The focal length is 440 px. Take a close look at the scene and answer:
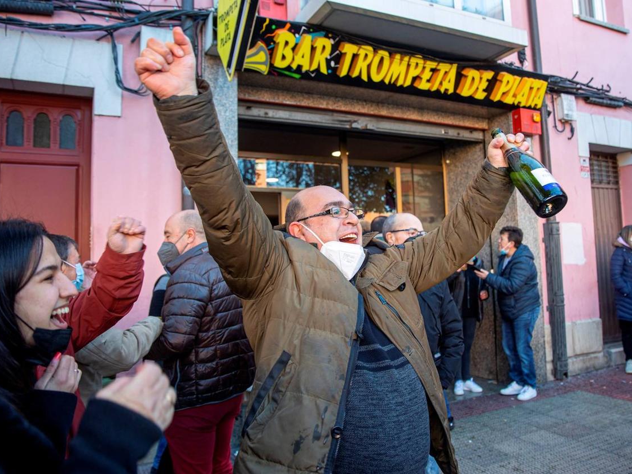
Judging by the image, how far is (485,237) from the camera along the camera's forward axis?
81.6 inches

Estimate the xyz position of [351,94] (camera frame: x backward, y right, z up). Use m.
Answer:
(-5.58, 0.44, 1.80)

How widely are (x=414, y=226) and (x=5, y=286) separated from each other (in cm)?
316

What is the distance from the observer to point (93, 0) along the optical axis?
169 inches

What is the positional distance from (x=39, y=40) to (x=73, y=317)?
3356 mm

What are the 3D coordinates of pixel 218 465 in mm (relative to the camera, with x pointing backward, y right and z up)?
(-2908, -644, -1500)

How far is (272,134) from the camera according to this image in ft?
19.9

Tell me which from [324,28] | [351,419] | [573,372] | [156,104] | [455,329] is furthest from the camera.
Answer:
[573,372]

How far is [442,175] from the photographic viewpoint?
736 cm

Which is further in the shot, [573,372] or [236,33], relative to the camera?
[573,372]

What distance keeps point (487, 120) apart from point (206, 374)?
5913mm

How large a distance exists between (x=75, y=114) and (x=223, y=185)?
151 inches

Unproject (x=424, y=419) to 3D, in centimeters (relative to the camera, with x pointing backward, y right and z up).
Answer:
(-180, 44, -74)

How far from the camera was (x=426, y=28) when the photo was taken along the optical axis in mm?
5024

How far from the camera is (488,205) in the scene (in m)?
2.01

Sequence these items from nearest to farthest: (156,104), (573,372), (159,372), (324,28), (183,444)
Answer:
(159,372) → (156,104) → (183,444) → (324,28) → (573,372)

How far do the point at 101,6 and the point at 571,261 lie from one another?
694 centimetres

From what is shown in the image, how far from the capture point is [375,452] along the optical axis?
5.40ft

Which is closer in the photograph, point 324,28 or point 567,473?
point 567,473

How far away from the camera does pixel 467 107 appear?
6305 millimetres

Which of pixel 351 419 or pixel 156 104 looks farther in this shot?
pixel 351 419

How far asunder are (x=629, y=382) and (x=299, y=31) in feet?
20.6

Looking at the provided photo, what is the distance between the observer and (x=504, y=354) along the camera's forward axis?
6.24m
